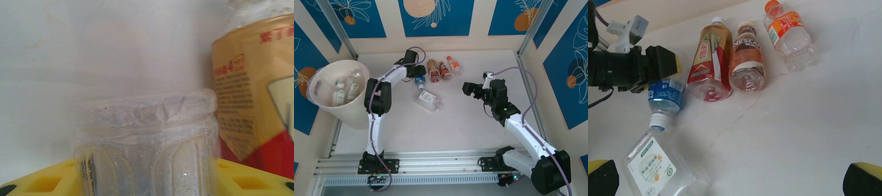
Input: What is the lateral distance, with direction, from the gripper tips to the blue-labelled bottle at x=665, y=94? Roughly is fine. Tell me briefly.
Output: It comes to 11 centimetres to the left.
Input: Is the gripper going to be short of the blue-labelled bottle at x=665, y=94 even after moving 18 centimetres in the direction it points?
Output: yes
